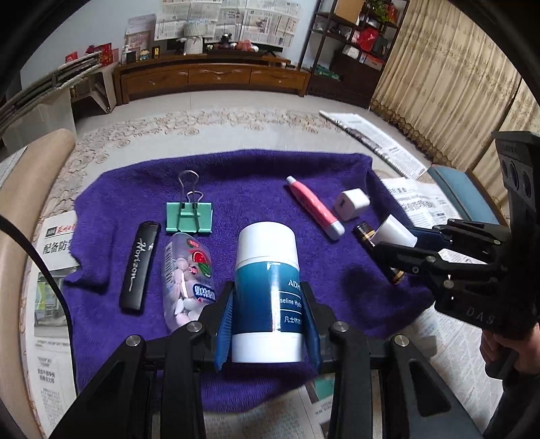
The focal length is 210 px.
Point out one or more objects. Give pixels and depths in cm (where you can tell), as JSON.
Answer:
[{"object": "purple towel", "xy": [250, 189], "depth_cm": 21.9}, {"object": "wooden cabinet", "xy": [216, 76], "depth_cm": 137.4}, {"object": "green binder clip", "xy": [189, 218], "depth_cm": 17.0}, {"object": "clear candy bottle", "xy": [189, 277]}, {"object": "black stick", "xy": [139, 267], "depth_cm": 13.7}, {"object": "white charger plug", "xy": [352, 204], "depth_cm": 20.3}]

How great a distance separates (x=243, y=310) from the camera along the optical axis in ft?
0.297

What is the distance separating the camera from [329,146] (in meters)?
0.332

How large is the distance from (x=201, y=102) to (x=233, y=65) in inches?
19.32

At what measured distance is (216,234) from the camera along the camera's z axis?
0.179 metres

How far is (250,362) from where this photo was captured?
3.04 inches

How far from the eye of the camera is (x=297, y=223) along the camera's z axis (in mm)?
203

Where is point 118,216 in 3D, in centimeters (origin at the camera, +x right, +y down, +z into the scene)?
(-14.1, -1.7, 16.0)

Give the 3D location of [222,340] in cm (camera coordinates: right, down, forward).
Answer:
(-1.8, 4.3, 7.6)

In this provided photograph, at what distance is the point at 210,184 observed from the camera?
8.24 inches

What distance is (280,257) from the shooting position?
3.97 inches

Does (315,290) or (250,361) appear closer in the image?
(250,361)

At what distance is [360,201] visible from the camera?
20.6 centimetres

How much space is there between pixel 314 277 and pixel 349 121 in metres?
0.458

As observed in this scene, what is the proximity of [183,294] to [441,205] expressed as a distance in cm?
48.5

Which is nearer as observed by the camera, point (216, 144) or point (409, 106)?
point (216, 144)

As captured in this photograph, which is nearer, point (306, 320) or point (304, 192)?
point (306, 320)

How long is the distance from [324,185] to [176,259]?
19.8cm
